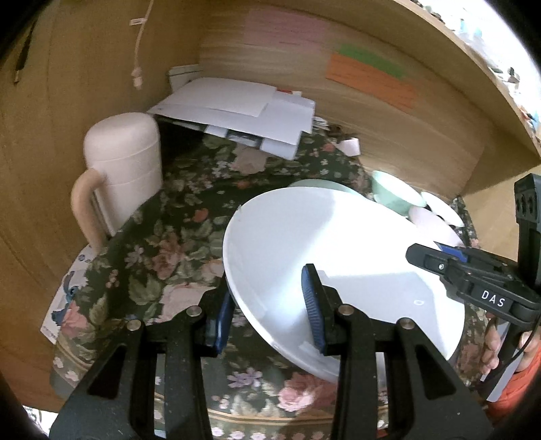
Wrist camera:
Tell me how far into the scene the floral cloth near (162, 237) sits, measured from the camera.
20.8 centimeters.
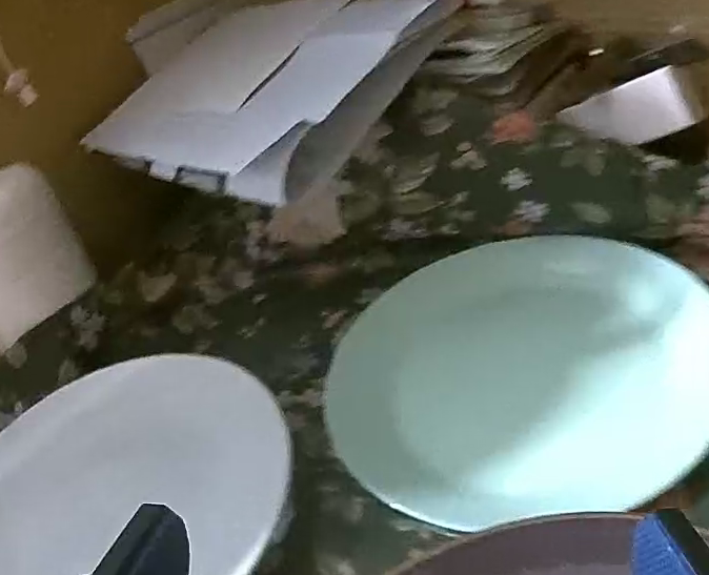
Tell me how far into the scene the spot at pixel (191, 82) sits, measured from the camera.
37.4 centimeters.
